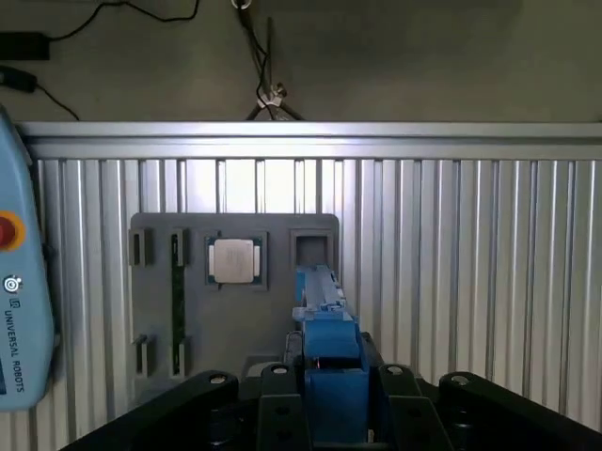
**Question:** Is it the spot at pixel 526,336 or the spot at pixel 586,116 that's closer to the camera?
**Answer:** It's the spot at pixel 526,336.

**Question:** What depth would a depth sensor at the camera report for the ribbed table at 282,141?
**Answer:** The camera is 37 cm from the ribbed table at 282,141.

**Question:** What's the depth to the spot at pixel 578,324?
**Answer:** About 38 cm.

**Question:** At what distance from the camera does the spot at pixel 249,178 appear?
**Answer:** Its depth is about 37 cm.

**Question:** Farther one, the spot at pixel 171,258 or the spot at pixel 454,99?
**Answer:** The spot at pixel 454,99, I'd say.

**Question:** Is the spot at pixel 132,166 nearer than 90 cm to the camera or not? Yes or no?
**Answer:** yes

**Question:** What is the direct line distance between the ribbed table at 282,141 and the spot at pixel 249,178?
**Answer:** Around 5 cm, point to point.

